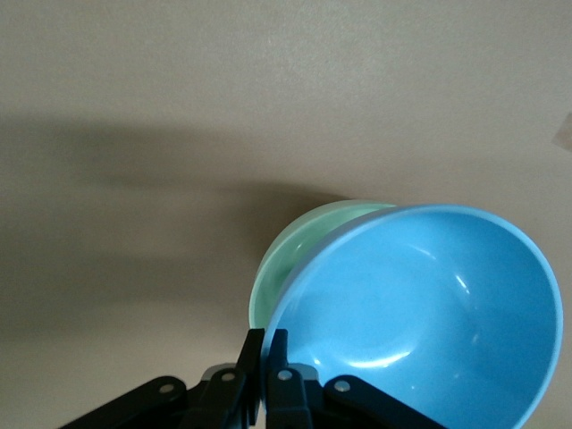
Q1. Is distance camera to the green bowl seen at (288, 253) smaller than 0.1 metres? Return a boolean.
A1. False

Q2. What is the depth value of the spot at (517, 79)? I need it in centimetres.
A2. Roughly 22.8 centimetres from the viewpoint.

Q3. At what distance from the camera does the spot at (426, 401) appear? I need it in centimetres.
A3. 18.2 centimetres from the camera.

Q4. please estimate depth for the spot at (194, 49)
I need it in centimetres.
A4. Approximately 19.0 centimetres.

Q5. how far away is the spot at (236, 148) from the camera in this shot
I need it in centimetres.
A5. Roughly 21.4 centimetres.

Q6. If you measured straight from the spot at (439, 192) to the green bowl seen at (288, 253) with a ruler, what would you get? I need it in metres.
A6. That's roughly 0.129 metres.

